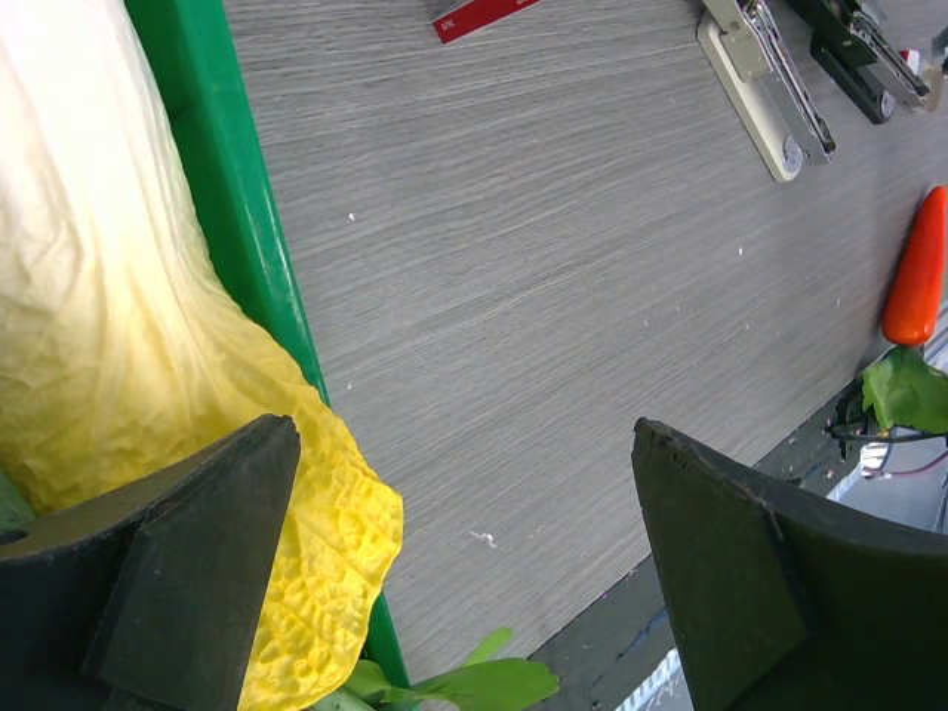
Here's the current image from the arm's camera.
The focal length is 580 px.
The lateral offset of the green tray at (185, 33) from the gripper fingertips is 69mm left.
The lateral move that lines the hand up with the red label at (455, 25) is 3mm left.
Ignoring sideways offset, the green tray at (185, 33) is ahead of the fingertips along the gripper's axis by 75mm.
Along where the gripper points, the separation between its tips and the red label at (455, 25) is 179mm.
